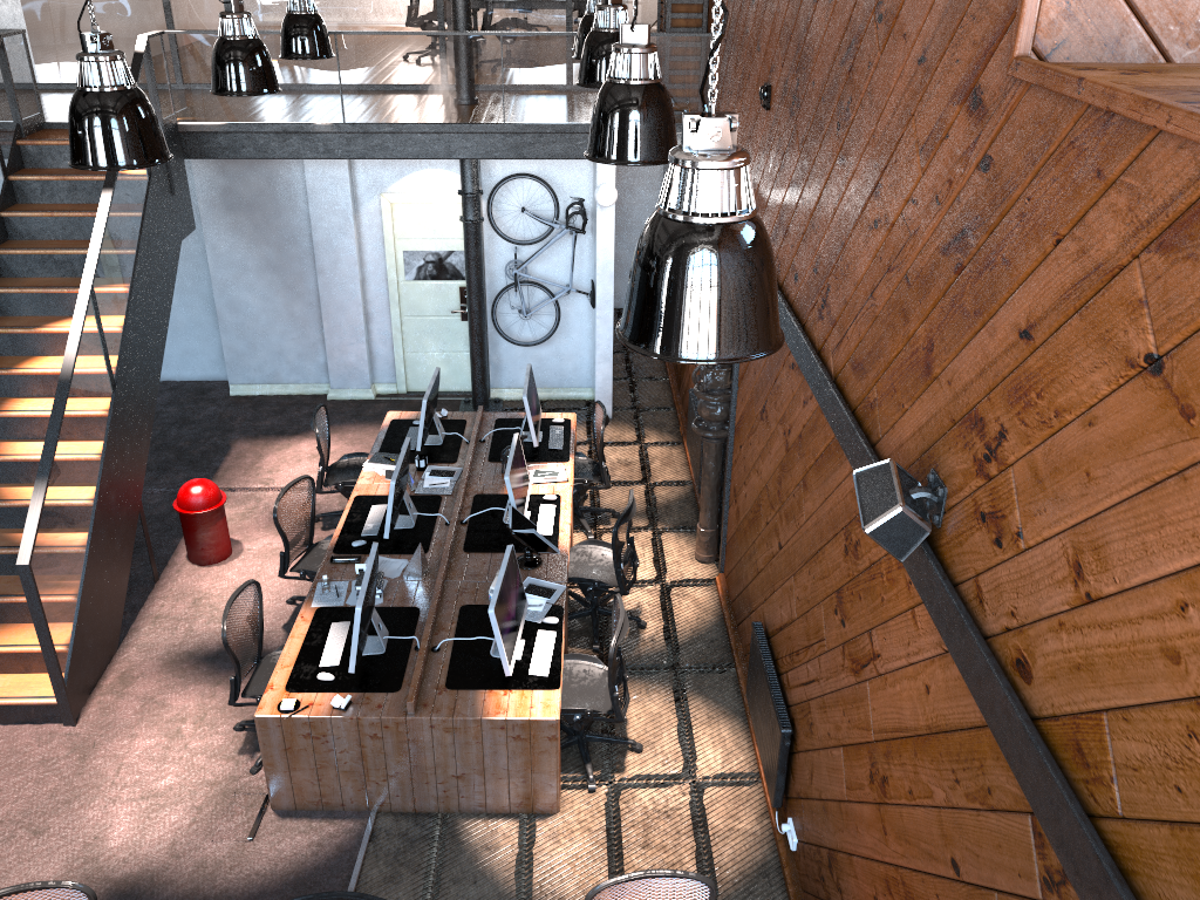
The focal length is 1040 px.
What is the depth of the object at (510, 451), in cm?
850.9
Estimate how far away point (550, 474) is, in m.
8.451
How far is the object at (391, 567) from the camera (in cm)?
730.3
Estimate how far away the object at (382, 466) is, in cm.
863.1
